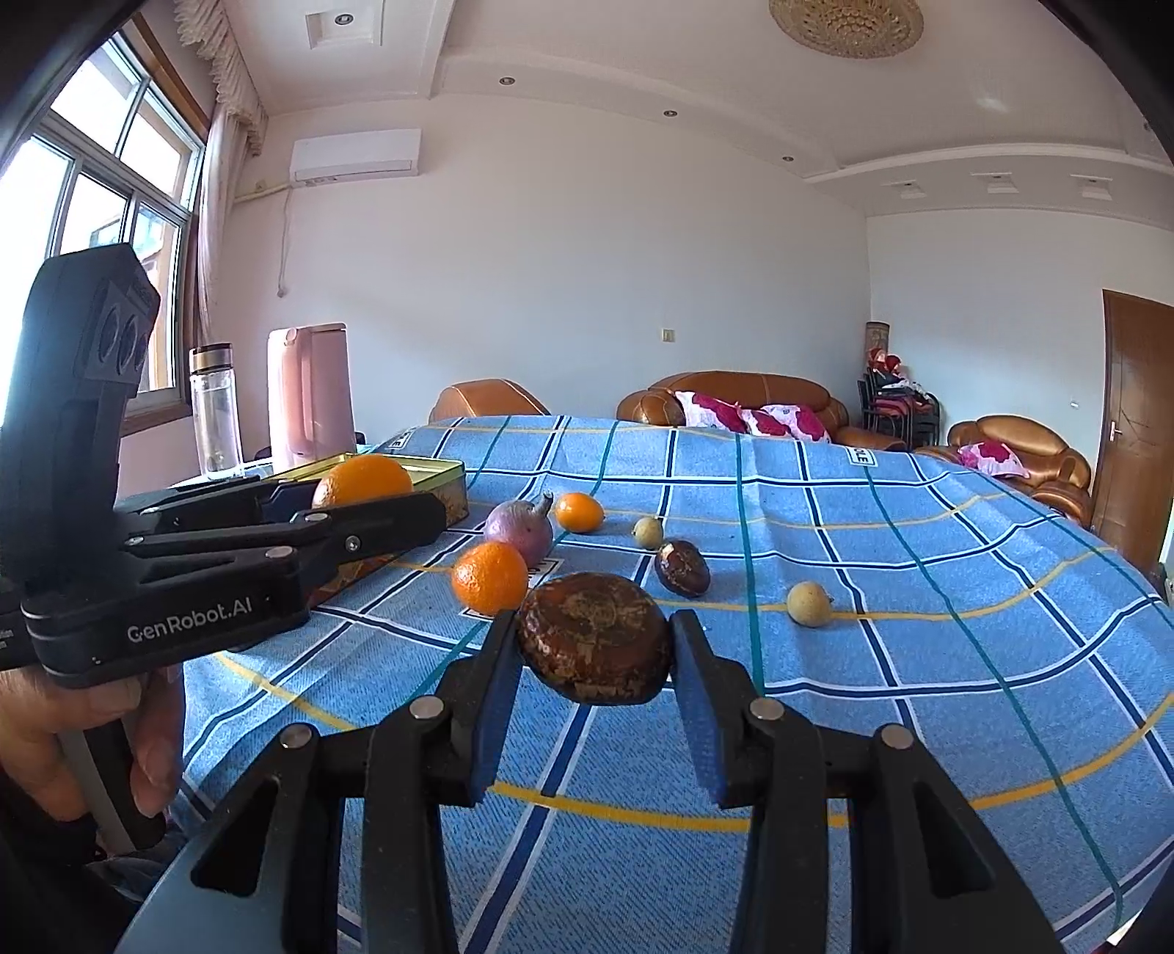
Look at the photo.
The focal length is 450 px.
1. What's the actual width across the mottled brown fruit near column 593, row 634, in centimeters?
approximately 3.7 cm
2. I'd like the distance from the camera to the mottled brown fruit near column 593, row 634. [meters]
approximately 0.102 m
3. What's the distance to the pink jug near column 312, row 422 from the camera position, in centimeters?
approximately 50.8 cm
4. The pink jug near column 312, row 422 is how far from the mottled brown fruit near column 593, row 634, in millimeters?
approximately 569 mm
